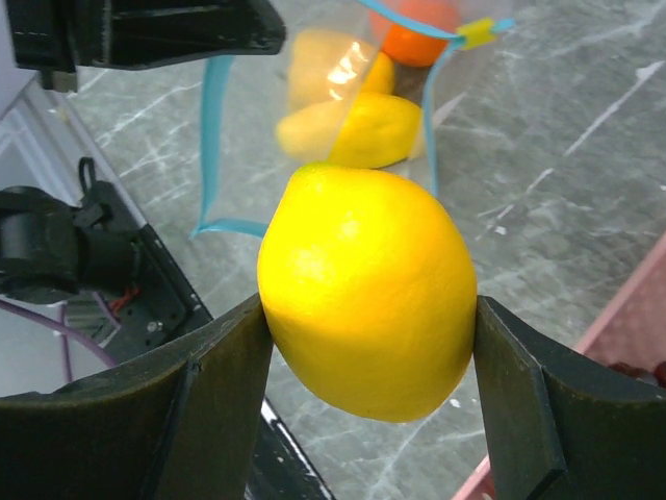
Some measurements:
Suppose the orange at (414, 49) and the yellow fruit at (365, 271) were shifted, keeping their distances from the camera, so it looked straight through both. Which would be in front, the orange at (414, 49) or the yellow fruit at (365, 271)?
the yellow fruit
To get the orange at (414, 49) sharp after focusing on the yellow fruit at (365, 271), would the focus have to move closer in?
no
